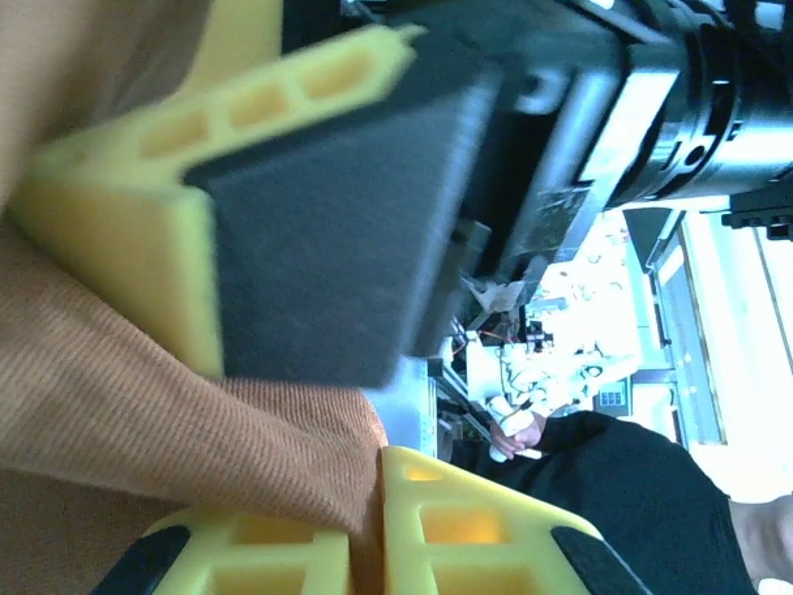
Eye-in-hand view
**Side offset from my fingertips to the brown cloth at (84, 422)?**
left: 1.4 inches

